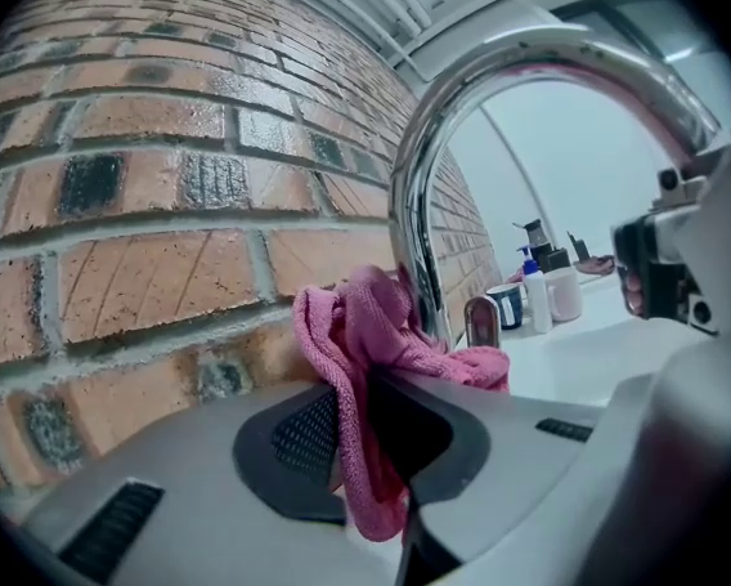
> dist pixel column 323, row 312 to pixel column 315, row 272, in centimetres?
~4.9 centimetres
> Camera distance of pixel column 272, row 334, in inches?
Somewhere near 4.3 inches.
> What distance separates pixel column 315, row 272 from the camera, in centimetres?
Maybe 14.1 centimetres.
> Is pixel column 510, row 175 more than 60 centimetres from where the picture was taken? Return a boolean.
True
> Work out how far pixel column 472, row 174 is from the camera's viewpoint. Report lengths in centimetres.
Maybe 111.2 centimetres.
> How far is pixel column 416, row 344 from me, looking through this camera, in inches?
Maybe 4.3 inches.
